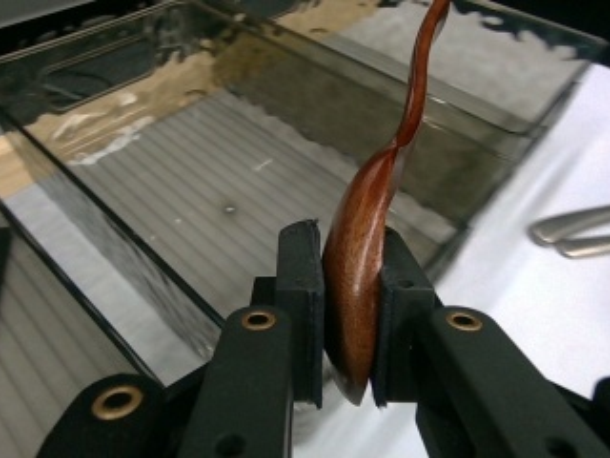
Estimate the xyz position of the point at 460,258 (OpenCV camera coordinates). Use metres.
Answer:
(0.096, 0.018, 0.257)

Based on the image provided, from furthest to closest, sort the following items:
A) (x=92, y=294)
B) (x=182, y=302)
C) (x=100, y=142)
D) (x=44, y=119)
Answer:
(x=100, y=142) → (x=44, y=119) → (x=92, y=294) → (x=182, y=302)

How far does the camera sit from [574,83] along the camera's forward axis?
265 mm

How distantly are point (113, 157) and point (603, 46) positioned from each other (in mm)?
353

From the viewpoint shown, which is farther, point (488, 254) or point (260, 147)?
point (260, 147)

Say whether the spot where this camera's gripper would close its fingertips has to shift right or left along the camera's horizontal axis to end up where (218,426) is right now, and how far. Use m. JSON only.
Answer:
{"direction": "left", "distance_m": 0.019}

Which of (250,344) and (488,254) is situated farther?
(488,254)

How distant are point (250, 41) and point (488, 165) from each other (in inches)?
7.04

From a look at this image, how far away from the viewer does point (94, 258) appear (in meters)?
0.239

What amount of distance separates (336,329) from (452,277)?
7.28 inches

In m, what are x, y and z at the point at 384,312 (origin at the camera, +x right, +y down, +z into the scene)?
(0.015, 0.016, 0.078)

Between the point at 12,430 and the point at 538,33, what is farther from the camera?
the point at 538,33

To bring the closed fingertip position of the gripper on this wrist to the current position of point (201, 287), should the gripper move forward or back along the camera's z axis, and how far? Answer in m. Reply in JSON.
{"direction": "forward", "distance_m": 0.120}

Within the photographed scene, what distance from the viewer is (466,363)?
6.1cm

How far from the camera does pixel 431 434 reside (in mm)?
71

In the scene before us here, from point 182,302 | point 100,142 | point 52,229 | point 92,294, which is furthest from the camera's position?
point 100,142

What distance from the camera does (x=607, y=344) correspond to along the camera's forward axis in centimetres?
22.6

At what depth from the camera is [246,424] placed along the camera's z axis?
0.164ft

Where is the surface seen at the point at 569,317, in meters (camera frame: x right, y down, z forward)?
(0.150, 0.050, 0.236)

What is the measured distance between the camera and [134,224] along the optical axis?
0.850 feet

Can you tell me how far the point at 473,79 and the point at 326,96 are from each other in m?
0.174

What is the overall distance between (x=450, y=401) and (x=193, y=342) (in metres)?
0.155

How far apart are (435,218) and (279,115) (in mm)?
137

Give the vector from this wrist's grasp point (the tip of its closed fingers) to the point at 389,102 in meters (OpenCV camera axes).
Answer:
(0.040, -0.080, 0.123)

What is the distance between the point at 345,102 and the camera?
25.8 cm

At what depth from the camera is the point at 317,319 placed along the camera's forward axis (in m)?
0.078

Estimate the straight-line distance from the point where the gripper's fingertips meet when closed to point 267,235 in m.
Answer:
0.148
